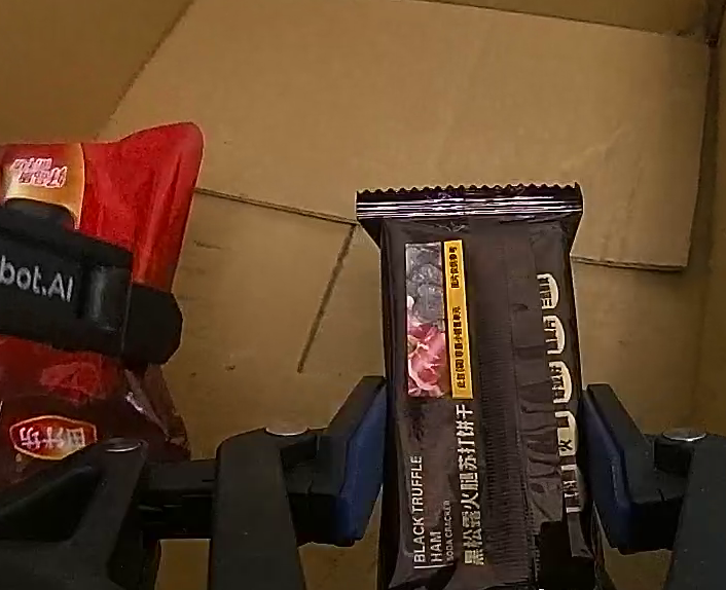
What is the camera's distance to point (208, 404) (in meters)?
0.268

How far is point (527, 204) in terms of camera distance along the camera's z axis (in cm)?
16.2

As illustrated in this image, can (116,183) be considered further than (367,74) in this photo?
No

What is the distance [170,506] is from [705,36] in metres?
0.307

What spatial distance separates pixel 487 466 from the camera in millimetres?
129

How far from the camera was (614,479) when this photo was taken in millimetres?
98

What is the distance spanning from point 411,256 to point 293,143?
17.8cm

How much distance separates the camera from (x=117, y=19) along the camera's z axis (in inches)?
13.10

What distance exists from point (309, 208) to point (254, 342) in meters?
0.060

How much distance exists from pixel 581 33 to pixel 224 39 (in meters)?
0.173

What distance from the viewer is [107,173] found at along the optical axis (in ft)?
0.720

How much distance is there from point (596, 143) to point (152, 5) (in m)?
0.225

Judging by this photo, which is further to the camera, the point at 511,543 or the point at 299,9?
the point at 299,9

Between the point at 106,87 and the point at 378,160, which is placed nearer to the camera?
the point at 378,160

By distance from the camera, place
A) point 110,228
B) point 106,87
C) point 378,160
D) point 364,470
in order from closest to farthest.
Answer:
point 364,470 → point 110,228 → point 378,160 → point 106,87

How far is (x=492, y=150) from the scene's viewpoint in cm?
30.1

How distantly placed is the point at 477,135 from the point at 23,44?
0.193 metres

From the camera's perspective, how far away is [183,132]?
22.1 cm

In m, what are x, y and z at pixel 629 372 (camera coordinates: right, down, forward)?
(0.087, 0.027, 0.242)

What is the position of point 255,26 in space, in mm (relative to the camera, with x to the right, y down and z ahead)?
(-56, -132, 366)

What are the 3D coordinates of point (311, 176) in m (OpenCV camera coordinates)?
(-0.021, -0.048, 0.310)

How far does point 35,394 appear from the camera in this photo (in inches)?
7.65

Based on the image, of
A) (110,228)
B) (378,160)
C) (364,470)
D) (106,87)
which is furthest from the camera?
(106,87)
